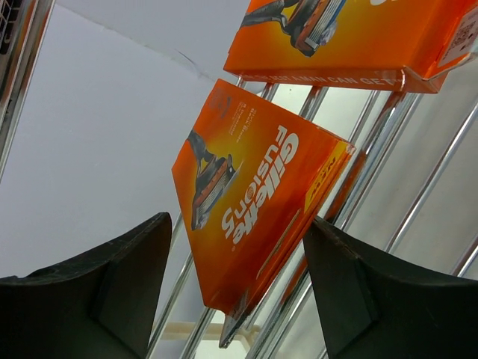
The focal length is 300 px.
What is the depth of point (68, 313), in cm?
6.2
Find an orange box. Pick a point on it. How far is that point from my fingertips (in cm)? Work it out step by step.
Where the fingertips would meet: at (231, 215), depth: about 14.9 cm
Orange box: at (256, 168), depth: about 15.4 cm
Ahead = object depth - fingertip depth = 15.4 - 14.9 = 0.5 cm
Right of the fingertips: about 1.3 cm
Down from the fingertips: about -2.4 cm
Distance = sqrt(ahead^2 + right^2 + down^2) = sqrt(0.5^2 + 1.3^2 + (-2.4)^2) = 2.8 cm
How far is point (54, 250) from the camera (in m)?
0.472
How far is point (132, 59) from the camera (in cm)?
54.2
